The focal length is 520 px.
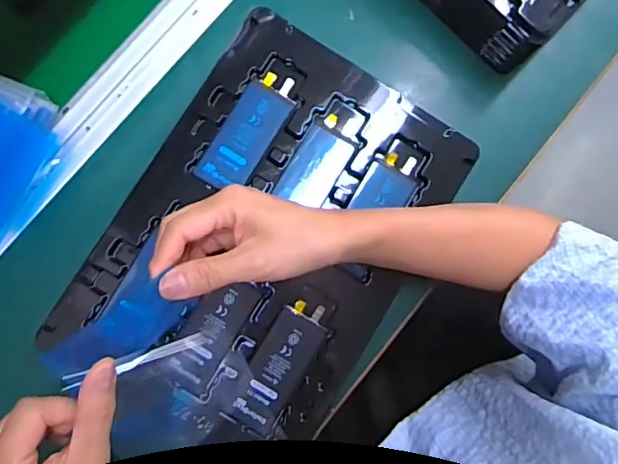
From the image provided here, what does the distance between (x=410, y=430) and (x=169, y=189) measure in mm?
273

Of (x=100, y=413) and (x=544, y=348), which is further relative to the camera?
(x=544, y=348)

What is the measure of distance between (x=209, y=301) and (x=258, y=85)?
0.605ft

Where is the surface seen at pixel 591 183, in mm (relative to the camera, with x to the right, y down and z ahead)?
(760, -130, 1410)

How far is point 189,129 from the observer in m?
0.433

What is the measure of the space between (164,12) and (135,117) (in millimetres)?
97

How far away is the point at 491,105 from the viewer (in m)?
0.476

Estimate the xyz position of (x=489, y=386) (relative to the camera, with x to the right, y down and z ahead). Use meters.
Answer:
(0.139, 0.118, 0.402)

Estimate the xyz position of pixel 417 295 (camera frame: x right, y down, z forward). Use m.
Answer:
(0.093, 0.054, 0.449)

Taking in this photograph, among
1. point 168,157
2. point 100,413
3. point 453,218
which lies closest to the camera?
point 100,413

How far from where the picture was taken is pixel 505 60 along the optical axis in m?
0.467

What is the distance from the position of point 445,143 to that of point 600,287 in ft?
0.545

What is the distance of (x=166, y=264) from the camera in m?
0.318

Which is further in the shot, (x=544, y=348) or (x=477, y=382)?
(x=477, y=382)

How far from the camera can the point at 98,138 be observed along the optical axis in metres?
0.445

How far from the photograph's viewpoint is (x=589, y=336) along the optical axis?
328mm

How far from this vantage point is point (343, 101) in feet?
1.464

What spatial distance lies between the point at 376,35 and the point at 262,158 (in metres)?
0.153

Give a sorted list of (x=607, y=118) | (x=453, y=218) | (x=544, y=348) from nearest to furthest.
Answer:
(x=544, y=348), (x=453, y=218), (x=607, y=118)

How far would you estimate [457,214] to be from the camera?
392 mm

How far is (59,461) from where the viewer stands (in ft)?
0.933

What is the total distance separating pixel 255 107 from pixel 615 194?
1.291 m

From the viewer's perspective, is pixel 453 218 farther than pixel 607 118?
No
